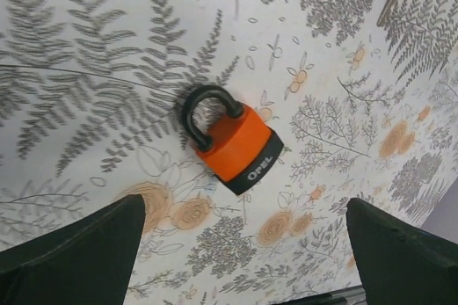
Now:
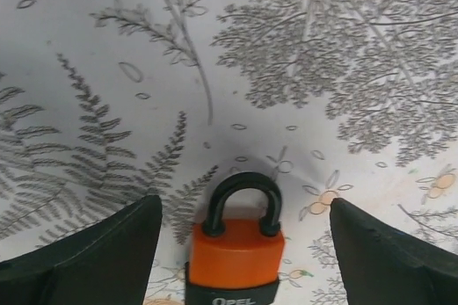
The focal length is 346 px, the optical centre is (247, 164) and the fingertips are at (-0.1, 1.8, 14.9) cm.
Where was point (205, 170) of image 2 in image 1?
[231, 61]
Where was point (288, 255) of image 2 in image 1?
[277, 133]
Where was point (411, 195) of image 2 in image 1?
[343, 68]
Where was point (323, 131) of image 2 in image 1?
[299, 20]
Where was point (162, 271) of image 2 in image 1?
[195, 167]
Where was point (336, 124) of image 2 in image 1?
[305, 14]
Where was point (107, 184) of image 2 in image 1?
[164, 83]
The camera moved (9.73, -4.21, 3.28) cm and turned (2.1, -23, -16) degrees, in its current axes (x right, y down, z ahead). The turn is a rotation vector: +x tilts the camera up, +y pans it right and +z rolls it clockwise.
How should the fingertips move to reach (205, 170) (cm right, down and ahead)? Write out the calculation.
In image 1: (231, 61)
Lens distortion: small
Corrected for the turn = (231, 61) rotated by (-2.1, 23, 16) degrees = (403, 87)
Shift in x = 403 - 205 = 198 px
Pixels from centre = 403 - 247 = 156 px
Depth = (focal length * move right - pixels from centre * move ahead) / shift = (346 * 9.73 - 156 * 3.28) / 198 = (3366.58 - 511.68) / 198 = 2854.9 / 198 = 14.4 cm
Right of the camera = (x - centre x) * depth / focal length = (205 - 247) * 14.4 / 346 = -1.7 cm
Down from the camera = (y - centre y) * depth / focal length = (170 - 164) * 14.4 / 346 = 0.2 cm
Offset = (right, down, depth) - fingertips = (-1.7, 0.2, 14.4) - (-0.1, 1.8, 14.9) = (-1.6, -1.6, -0.5) cm
If I closed now, would that point be between the fingertips? maybe
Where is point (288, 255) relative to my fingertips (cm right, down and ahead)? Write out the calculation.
In image 1: (277, 133)
Lens distortion: small
Corrected for the turn = (277, 133) rotated by (-2.1, 23, 16) degrees = (435, 174)
Shift in x = 435 - 288 = 147 px
Pixels from centre = 435 - 247 = 188 px
Depth = (focal length * move right - pixels from centre * move ahead) / shift = (346 * 9.73 - 188 * 3.28) / 147 = (3366.58 - 616.64) / 147 = 2749.94 / 147 = 18.7 cm
Right of the camera = (x - centre x) * depth / focal length = (288 - 247) * 18.7 / 346 = 2.2 cm
Down from the camera = (y - centre y) * depth / focal length = (255 - 164) * 18.7 / 346 = 4.9 cm
Offset = (right, down, depth) - fingertips = (2.2, 4.9, 18.7) - (-0.1, 1.8, 14.9) = (2.3, 3.1, 3.8) cm
If I closed now, would that point be between the fingertips? no
